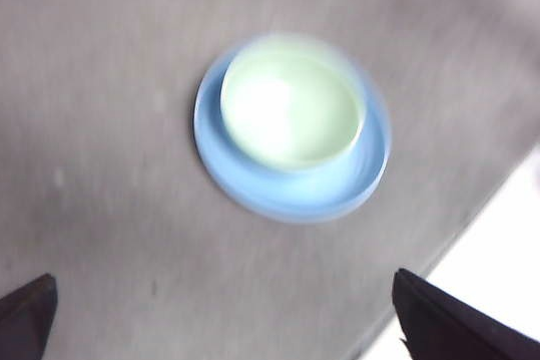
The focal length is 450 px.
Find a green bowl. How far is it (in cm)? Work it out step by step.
Location: (294, 109)
Edge pixels: (220, 102), (364, 102)
Apparent span = 364 - 220 = 144 px
True span: about 15.2 cm
Depth = focal length * true span / apparent span = 450 * 15.2 / 144 = 47.5 cm
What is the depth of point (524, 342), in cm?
8.3
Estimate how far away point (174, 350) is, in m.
0.379
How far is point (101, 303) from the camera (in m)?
0.387
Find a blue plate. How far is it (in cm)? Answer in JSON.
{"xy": [321, 194], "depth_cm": 46.3}
